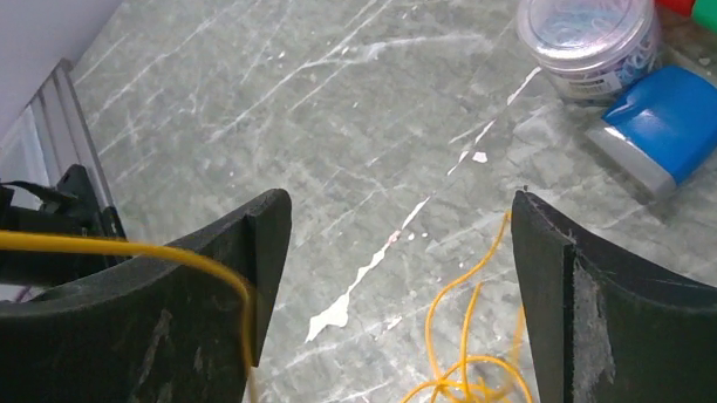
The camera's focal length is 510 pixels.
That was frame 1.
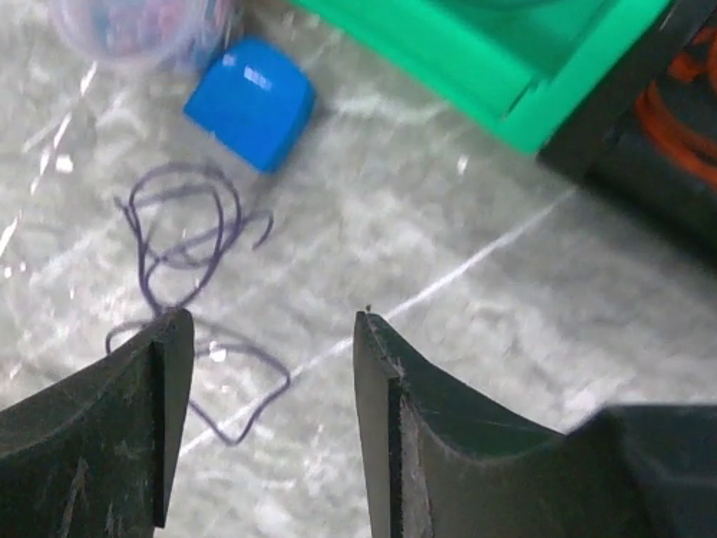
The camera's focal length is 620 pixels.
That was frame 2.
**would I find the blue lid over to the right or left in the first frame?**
Right.

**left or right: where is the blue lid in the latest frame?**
Left.

